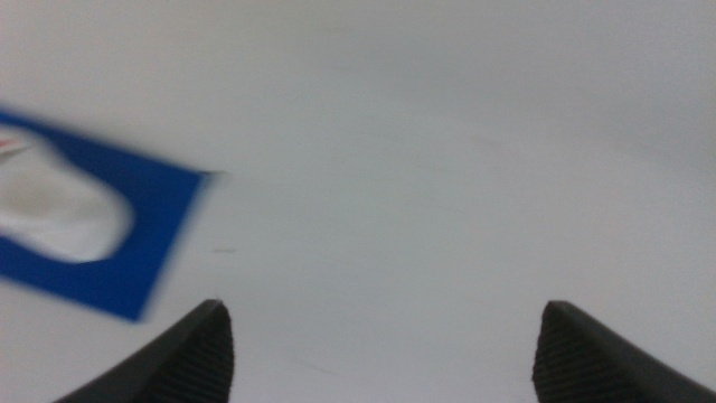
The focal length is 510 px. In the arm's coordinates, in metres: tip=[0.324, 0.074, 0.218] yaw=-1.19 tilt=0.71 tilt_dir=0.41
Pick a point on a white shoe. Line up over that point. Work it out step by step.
White shoe: at (65, 214)
Where the gripper would land: (376, 368)
Gap right in the picture: about -0.199 m
Gap up in the picture: about 0.092 m
Picture right, in the arm's axes = (cos(yaw), sin(yaw)) = (cos(-1.19), sin(-1.19)) = (0.372, -0.928)
Picture up, in the arm's axes = (-sin(yaw), cos(yaw)) = (0.928, 0.372)
Move = gap right * picture right + gap up * picture up = -0.199 * (0.372, -0.928) + 0.092 * (0.928, 0.372) = (0.011, 0.219) m
Target = tip + move = (0.324, 0.074) + (0.011, 0.219) = (0.335, 0.293) m
Length of the move = sqrt(0.011^2 + 0.219^2) = 0.219 m
Lined up already (within 0.02 m)? 0.219 >= 0.02, so no
